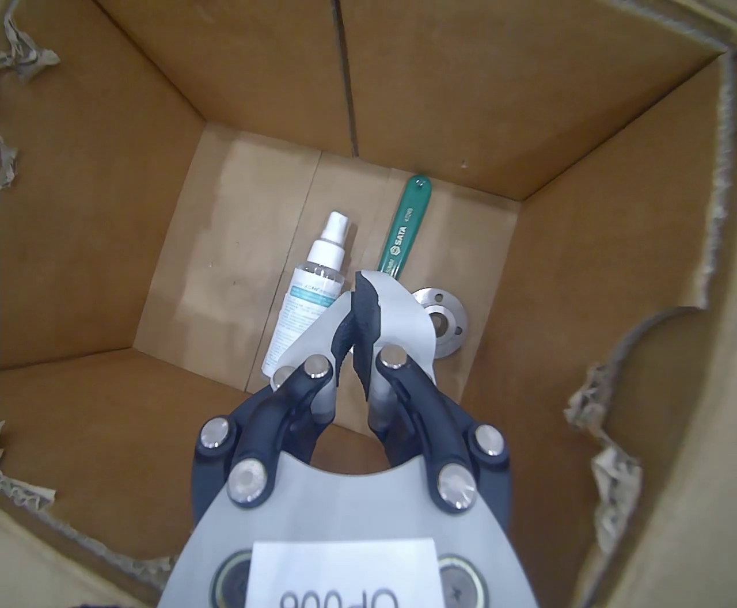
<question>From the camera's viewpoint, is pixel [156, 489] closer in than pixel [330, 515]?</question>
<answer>No</answer>
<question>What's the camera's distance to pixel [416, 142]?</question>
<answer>193 mm</answer>
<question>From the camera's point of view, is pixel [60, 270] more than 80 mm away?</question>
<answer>Yes</answer>
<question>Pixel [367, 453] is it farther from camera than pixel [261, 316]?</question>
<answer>No</answer>
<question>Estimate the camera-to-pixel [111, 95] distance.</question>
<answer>172 mm</answer>
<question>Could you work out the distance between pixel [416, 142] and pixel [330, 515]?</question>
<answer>213 mm</answer>
